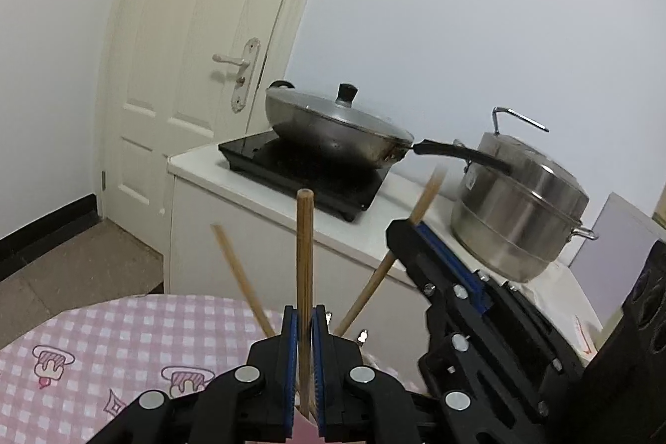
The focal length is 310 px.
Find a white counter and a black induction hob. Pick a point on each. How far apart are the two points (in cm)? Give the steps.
White counter: at (201, 163), depth ≈ 52.3 cm
Black induction hob: at (302, 169), depth ≈ 52.8 cm
Difference across the image ≈ 18.0 cm
Depth difference = 52.8 − 52.3 = 0.5 cm
Straight-line distance = √(difference across the image² + depth difference²) = √(18.0² + 0.5²) = 18.0 cm
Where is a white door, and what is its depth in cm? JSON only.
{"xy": [192, 79], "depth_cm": 94.2}
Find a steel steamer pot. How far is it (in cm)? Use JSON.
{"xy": [522, 214], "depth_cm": 44.5}
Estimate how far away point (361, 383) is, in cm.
7.6
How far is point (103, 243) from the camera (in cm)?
131.0
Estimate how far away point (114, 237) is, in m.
1.371
